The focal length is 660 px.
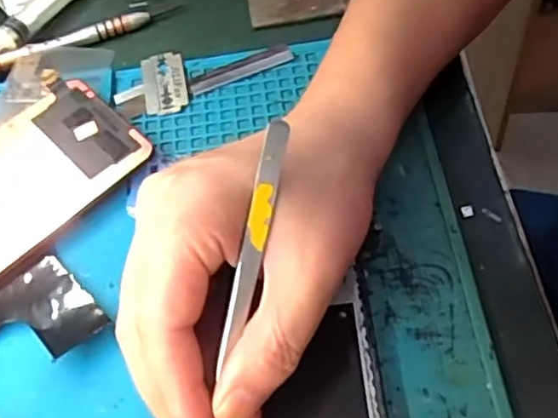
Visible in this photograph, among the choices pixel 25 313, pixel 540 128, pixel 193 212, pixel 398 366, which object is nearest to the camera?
pixel 193 212

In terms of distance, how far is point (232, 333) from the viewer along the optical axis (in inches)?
8.78

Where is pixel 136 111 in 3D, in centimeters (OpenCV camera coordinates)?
(-7.4, -5.1, 34.6)

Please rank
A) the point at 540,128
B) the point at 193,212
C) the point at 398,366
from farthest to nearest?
the point at 540,128 → the point at 398,366 → the point at 193,212

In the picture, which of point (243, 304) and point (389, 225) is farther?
point (389, 225)

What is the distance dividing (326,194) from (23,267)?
0.494 ft

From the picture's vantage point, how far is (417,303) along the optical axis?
27.1 cm

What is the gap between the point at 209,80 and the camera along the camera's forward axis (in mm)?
349

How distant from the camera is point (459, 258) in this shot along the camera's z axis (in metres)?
0.280

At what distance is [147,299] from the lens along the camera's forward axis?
0.218 meters

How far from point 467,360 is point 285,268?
0.089m

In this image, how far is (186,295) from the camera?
0.215 metres

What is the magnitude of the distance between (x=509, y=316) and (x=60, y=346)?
1.130ft

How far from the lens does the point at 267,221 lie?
222 millimetres

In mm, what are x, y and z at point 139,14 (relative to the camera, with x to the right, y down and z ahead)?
(-80, -112, 380)

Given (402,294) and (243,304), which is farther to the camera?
(402,294)

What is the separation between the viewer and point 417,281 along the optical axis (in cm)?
27.7

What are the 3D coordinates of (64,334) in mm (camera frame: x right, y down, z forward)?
(-87, 51, 273)

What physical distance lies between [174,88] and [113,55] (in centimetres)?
4.1

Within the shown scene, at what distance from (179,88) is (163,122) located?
23mm

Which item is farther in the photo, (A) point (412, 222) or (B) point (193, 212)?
(A) point (412, 222)

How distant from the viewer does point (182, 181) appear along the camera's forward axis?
0.219m

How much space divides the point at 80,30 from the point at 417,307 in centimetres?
24.3
